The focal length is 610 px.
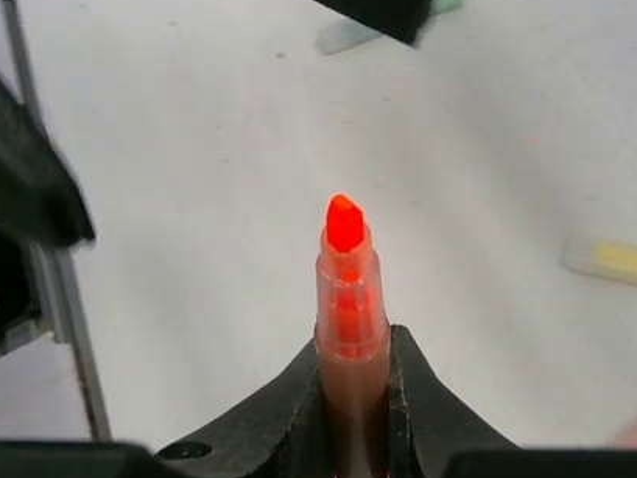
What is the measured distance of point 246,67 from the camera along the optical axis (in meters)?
0.521

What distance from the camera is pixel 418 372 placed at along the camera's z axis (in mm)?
109

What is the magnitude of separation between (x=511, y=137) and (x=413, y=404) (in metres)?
0.363

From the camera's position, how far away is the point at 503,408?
1.115 feet

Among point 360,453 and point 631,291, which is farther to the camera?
point 631,291

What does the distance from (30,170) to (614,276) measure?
0.346 metres

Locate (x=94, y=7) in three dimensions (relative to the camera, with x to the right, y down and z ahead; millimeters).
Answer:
(-209, -218, 612)

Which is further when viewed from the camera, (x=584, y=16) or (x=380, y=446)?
(x=584, y=16)

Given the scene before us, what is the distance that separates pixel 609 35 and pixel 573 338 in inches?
9.39

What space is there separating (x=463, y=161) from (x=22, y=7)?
0.478 m

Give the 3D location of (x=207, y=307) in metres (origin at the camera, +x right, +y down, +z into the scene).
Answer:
(-0.075, 0.047, 0.428)

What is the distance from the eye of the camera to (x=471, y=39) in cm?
47.0

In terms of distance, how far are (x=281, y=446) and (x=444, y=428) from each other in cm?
2.3

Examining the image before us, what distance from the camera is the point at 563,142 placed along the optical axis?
40.7 centimetres

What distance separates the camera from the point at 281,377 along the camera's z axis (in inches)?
4.28

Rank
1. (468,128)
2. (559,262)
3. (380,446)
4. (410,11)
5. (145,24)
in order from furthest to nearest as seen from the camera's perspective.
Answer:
(145,24) > (468,128) > (559,262) > (410,11) > (380,446)

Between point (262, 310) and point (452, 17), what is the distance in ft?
0.904

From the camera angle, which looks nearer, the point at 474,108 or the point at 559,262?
the point at 559,262

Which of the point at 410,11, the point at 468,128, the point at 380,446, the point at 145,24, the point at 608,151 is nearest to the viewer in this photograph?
the point at 380,446

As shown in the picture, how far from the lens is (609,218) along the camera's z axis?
373mm

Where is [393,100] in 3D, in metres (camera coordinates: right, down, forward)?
(0.057, -0.104, 0.464)

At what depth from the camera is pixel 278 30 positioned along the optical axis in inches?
20.90

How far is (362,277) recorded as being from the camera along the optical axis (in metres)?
0.079
